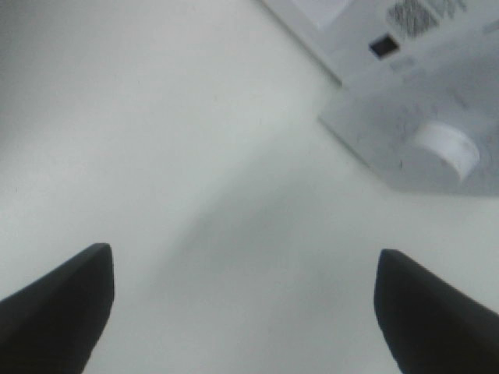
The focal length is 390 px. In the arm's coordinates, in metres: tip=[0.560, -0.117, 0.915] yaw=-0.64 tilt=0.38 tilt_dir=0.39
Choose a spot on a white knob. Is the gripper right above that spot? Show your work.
White knob: pixel (444, 152)
Where the gripper would land: (198, 206)
Error right in the picture ≈ 0.113 m
Error up in the picture ≈ 0.039 m
Picture right, in the arm's axes = (cos(yaw), sin(yaw)) = (cos(-0.64), sin(-0.64)) = (0.802, -0.597)
Picture up, in the arm's axes = (-sin(yaw), cos(yaw)) = (0.597, 0.802)
Move = error right × picture right + error up × picture up = 0.113 × (0.802, -0.597) + 0.039 × (0.597, 0.802) = (0.114, -0.036) m
Target = tip + move = (0.560, -0.117) + (0.114, -0.036) = (0.674, -0.153) m
Length of the move = √(0.114² + (-0.036)²) = 0.120 m
Lined up (within 0.02 m)? 0.120 ≥ 0.02, so no
